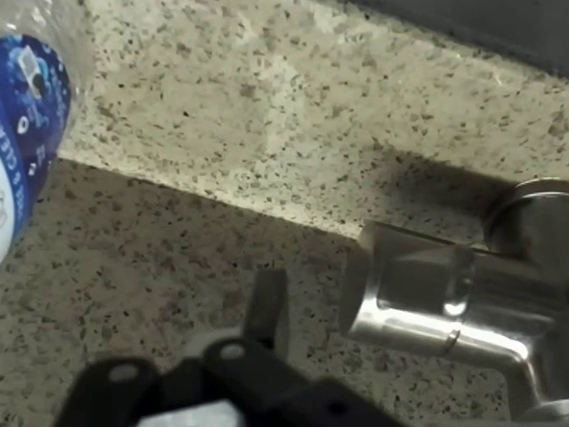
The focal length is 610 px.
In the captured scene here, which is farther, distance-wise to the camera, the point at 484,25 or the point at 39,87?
the point at 484,25

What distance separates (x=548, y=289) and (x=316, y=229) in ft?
0.402

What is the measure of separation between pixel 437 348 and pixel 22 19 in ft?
0.640

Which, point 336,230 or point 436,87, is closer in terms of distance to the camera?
point 436,87

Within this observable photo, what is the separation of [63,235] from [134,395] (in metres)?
0.191

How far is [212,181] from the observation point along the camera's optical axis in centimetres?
30.3

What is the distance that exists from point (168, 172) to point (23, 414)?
124mm

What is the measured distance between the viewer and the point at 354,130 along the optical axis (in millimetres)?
267

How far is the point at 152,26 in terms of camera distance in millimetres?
245

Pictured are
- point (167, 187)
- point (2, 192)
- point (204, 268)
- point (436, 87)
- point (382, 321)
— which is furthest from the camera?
point (167, 187)

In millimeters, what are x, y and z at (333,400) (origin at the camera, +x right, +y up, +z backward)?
(8, -28, -92)

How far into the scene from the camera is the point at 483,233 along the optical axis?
0.974ft

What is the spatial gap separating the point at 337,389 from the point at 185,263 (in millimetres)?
197

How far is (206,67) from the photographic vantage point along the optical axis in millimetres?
255

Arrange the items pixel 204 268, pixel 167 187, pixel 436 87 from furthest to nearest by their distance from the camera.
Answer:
pixel 167 187 → pixel 204 268 → pixel 436 87

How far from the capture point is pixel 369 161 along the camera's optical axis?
0.278 meters

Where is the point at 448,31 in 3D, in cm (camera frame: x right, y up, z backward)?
(6.3, 7.0, -23.3)

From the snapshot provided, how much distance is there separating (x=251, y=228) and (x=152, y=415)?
0.673 feet

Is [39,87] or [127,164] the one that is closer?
[39,87]

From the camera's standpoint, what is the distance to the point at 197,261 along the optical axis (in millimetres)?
286

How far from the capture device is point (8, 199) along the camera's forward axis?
0.207 meters

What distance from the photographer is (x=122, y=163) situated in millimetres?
302

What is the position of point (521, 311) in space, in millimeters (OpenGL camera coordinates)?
(91, -38, -226)
